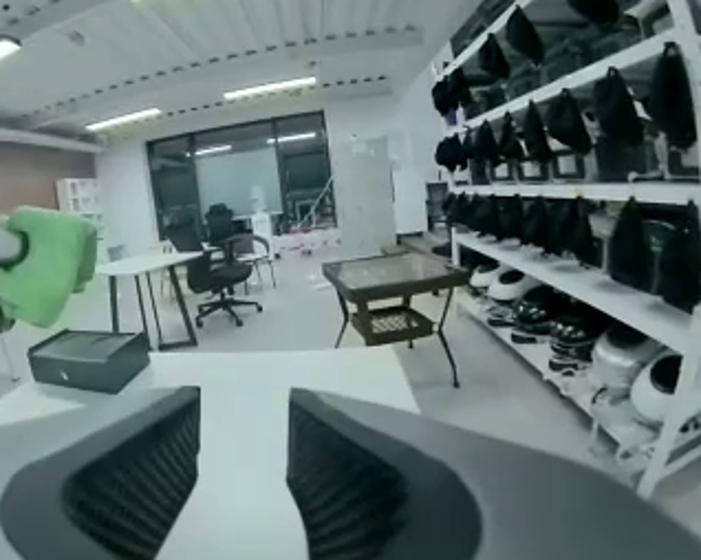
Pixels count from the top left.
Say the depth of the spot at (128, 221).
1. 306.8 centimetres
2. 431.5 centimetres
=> 2. 431.5 centimetres
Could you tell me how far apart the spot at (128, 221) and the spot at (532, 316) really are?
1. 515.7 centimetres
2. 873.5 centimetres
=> 1. 515.7 centimetres
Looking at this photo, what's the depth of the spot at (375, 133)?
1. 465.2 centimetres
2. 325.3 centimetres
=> 1. 465.2 centimetres
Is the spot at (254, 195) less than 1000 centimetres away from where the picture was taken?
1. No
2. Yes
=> 2. Yes
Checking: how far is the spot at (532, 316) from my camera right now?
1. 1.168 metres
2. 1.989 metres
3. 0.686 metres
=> 2. 1.989 metres
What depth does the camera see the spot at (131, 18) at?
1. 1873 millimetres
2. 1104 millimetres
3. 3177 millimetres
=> 1. 1873 millimetres
